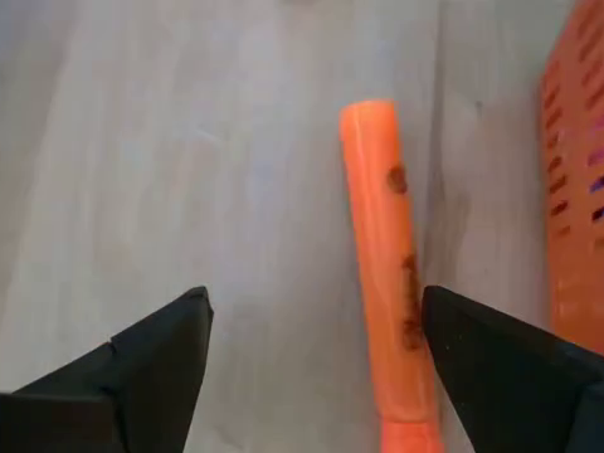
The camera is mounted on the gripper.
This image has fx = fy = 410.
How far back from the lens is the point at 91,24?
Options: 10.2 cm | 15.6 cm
15.6 cm
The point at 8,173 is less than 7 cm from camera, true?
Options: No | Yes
No
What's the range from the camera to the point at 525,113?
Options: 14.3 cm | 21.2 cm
14.3 cm
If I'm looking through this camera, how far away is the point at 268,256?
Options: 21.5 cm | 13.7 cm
13.7 cm
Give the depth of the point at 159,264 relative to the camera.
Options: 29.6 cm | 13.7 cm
13.7 cm
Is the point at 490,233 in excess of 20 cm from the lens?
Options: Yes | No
No
